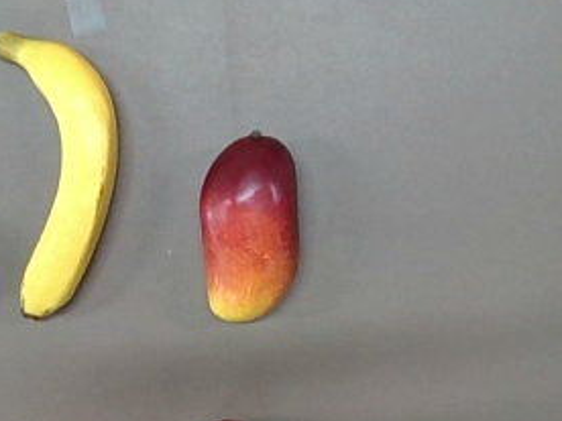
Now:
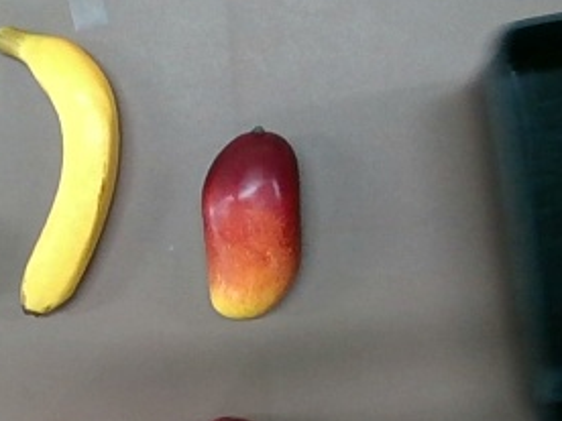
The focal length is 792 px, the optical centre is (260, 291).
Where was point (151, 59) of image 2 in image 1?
[149, 64]
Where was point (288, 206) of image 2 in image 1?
[285, 209]
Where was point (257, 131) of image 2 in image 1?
[254, 135]
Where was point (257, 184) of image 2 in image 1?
[255, 187]
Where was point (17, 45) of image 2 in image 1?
[16, 51]
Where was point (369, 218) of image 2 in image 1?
[367, 222]
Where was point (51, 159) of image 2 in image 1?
[50, 163]
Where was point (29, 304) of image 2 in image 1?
[28, 307]
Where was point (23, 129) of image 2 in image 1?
[22, 133]
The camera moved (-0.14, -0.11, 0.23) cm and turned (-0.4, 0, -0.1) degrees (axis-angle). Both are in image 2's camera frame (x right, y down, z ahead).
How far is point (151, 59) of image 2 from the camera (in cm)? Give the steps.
Same point in image 1: (149, 64)
Lens distortion: small
Without the rotation = (149, 64) rotated by (0.4, 0, 0.1) degrees = (149, 58)
Parallax in x = 149 − 151 = -2 px, too small to triangulate
Estimated depth ≈ 52.7 cm
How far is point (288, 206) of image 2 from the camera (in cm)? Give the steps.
Same point in image 1: (285, 209)
Lens distortion: small
Without the rotation = (285, 209) rotated by (0.4, 0, 0.1) degrees = (285, 203)
Parallax in x = 285 − 288 = -3 px, too small to triangulate
Estimated depth ≈ 48.8 cm
